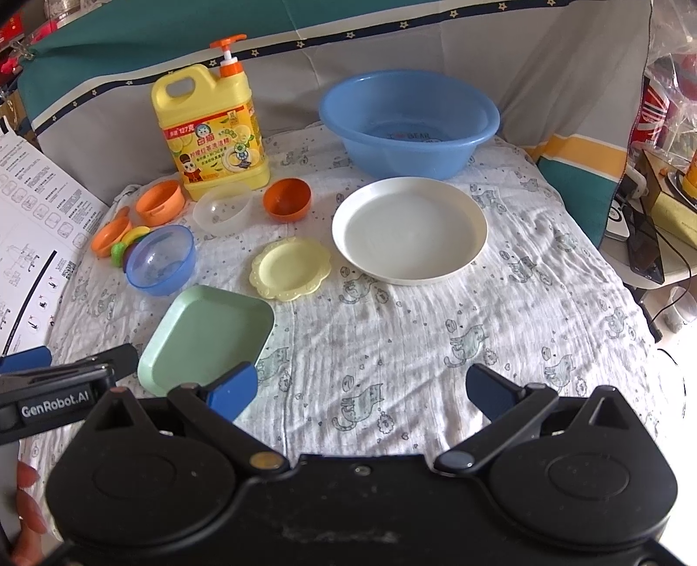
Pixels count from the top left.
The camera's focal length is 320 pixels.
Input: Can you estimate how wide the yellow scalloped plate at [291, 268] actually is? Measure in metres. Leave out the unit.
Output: 0.098
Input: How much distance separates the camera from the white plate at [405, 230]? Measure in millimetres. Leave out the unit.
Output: 397
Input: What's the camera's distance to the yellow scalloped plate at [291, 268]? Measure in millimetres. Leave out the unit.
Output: 376
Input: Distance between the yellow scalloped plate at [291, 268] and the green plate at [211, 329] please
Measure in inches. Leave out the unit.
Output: 4.6
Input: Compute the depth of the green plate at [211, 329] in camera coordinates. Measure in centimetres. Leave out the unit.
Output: 32.9
